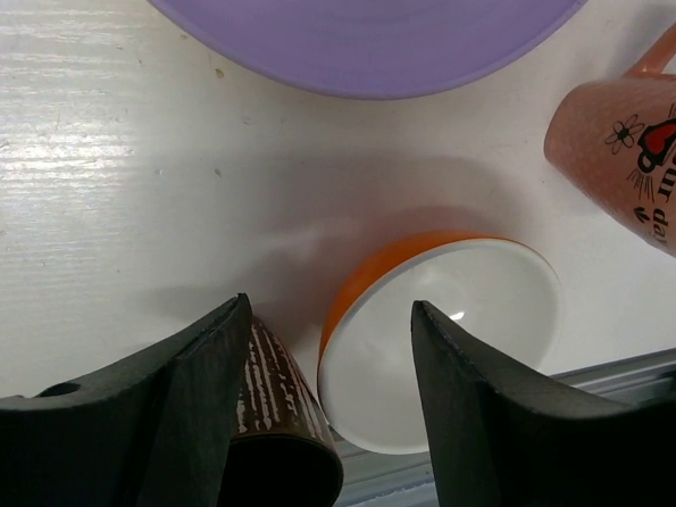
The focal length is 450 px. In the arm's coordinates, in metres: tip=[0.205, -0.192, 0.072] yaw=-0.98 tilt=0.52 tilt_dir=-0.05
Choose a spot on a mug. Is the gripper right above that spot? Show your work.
Mug: pixel (629, 136)
Going straight down, the gripper lands at: (289, 230)
Gap right in the image ≈ 0.123 m
Gap up in the image ≈ 0.047 m
Image right, in the arm's axes = (cos(yaw), sin(yaw)) = (cos(-0.98), sin(-0.98)) = (0.557, -0.830)
Image up, in the arm's axes = (-sin(yaw), cos(yaw)) = (0.830, 0.557)
Move = gap right * image right + gap up * image up = 0.123 * (0.557, -0.830) + 0.047 * (0.830, 0.557) = (0.108, -0.076) m
Target = tip + move = (0.205, -0.192) + (0.108, -0.076) = (0.313, -0.268) m
Distance to move = sqrt(0.108^2 + (-0.076)^2) = 0.132 m
Lined up (within 0.02 m)? 0.132 >= 0.02, so no
